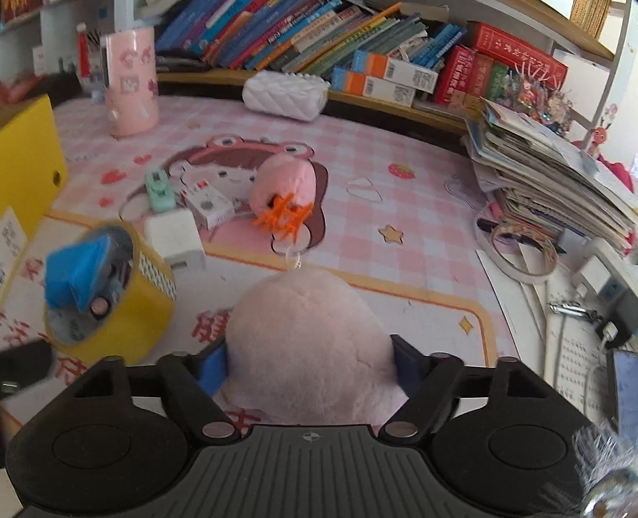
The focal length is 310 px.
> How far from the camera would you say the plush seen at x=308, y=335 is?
~4.6 inches
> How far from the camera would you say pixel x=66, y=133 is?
~15.2 inches
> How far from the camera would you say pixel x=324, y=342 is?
~4.5 inches
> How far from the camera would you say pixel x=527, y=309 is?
~10.0 inches
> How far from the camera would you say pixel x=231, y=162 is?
~13.8 inches
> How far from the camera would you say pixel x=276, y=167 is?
~10.0 inches
